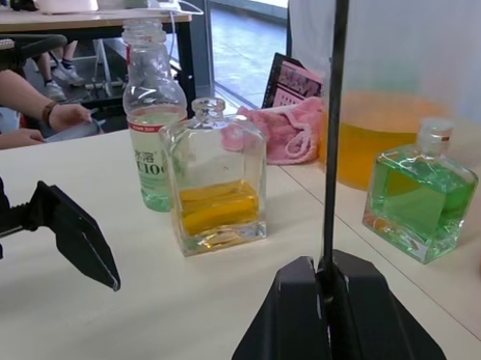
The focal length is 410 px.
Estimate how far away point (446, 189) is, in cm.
37.8
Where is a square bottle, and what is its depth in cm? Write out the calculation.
Position in the image: (213, 180)
Edges: (206, 98), (228, 246)
Size in pixels = sqrt((228 - 206)^2 + (246 - 98)^2) = 150 px
Physical size ≈ 14.4 cm
Distance = focal length * physical size / size in pixels = 410 * 14.4 / 150 = 39.4 cm
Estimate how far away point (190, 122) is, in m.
0.371
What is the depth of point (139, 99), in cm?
40.7
